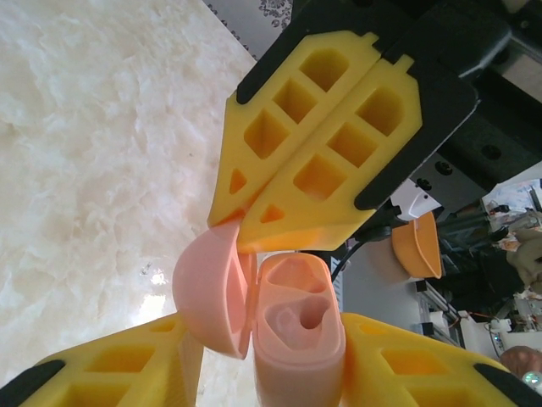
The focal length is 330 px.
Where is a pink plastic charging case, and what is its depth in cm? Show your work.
Pixel: (289, 309)
Edge pixels: (197, 237), (342, 382)
Apparent size = √((342 − 197)² + (382 − 237)²) = 205 px
Real size ≈ 4.6 cm
Distance from the camera = focal length × real size ÷ apparent size = 330 × 4.6 ÷ 205 = 7.4 cm
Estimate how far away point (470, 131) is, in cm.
11.0
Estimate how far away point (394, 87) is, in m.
0.084
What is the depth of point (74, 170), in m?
0.283
